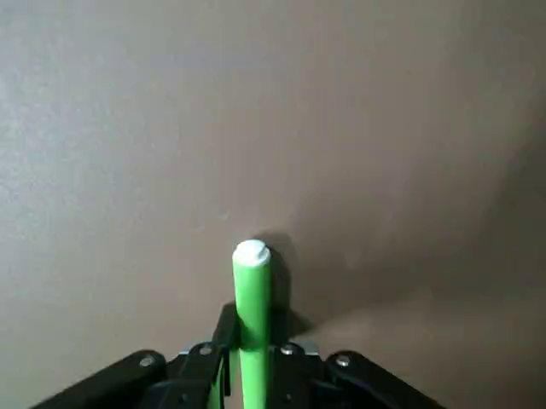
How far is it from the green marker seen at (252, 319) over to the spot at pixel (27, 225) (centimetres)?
Around 10.3 cm

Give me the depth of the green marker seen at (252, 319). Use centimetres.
Around 13.8 cm

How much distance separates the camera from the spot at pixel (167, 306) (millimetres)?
Around 154 mm

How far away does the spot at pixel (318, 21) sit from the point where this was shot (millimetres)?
Around 109 mm

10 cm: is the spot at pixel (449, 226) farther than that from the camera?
Yes

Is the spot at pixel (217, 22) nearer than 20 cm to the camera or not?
Yes

